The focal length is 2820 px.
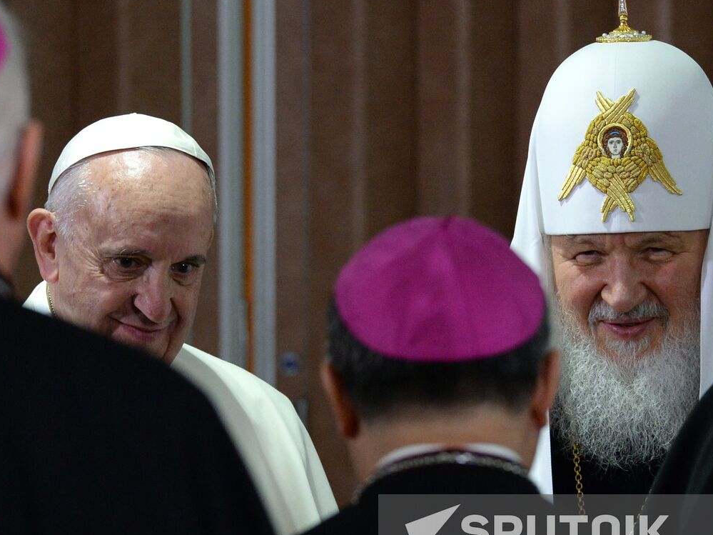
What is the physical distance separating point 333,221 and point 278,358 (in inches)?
20.2

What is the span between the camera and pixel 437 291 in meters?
3.51

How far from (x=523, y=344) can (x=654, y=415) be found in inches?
133

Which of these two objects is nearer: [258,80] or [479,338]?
[479,338]

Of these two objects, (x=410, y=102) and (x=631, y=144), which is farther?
(x=410, y=102)

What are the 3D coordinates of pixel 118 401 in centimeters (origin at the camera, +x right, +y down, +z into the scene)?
(-22, 12, 262)

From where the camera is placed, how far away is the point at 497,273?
356cm

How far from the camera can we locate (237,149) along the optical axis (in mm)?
9753

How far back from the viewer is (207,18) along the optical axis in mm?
9757

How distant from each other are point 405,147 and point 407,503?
6.46 m

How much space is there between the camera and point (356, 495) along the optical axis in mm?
3361

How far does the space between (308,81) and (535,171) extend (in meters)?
2.82

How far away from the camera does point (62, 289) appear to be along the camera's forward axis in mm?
6512

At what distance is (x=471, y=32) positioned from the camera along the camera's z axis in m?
9.63

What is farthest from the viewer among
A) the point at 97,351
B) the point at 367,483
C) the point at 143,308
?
the point at 143,308

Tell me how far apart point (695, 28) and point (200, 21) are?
5.61 feet

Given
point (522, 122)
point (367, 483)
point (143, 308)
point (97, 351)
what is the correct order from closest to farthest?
1. point (97, 351)
2. point (367, 483)
3. point (143, 308)
4. point (522, 122)

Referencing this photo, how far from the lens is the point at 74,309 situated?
21.3ft

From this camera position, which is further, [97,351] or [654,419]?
[654,419]

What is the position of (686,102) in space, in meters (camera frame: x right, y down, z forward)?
(0.79, -0.39, 6.74)

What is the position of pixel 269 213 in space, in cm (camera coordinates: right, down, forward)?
(-30, -19, 974)

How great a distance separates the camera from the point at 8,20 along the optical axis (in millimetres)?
3052

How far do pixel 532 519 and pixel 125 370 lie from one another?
0.93 metres
